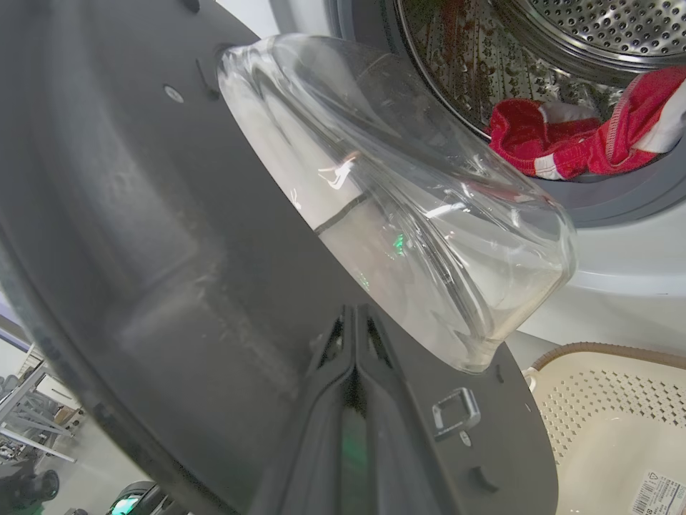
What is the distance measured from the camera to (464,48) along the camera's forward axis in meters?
0.43

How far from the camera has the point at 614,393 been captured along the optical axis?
0.42 meters

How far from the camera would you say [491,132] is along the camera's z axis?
0.42 meters

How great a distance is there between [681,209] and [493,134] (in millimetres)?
214

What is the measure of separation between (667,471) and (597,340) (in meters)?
0.17

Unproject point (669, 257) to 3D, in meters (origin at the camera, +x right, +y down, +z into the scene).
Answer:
(0.270, 0.000, 0.283)

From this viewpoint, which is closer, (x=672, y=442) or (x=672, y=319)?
(x=672, y=319)

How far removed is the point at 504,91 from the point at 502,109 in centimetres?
5.8

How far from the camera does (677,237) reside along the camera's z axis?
0.26 meters

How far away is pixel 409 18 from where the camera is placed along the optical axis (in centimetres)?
35.2

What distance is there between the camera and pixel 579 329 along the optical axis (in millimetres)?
463

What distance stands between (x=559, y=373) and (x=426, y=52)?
411mm

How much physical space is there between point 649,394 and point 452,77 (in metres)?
0.43

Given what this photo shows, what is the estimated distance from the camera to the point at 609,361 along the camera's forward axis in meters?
0.40

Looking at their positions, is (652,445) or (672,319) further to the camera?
(652,445)

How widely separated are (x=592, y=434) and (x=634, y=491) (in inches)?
2.88

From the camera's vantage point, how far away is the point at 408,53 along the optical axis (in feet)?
1.20

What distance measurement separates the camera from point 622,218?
0.951 feet

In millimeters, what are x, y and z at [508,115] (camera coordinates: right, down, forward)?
(197, -169, 415)

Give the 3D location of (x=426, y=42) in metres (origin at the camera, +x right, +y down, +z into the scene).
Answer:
(0.091, -0.237, 0.382)
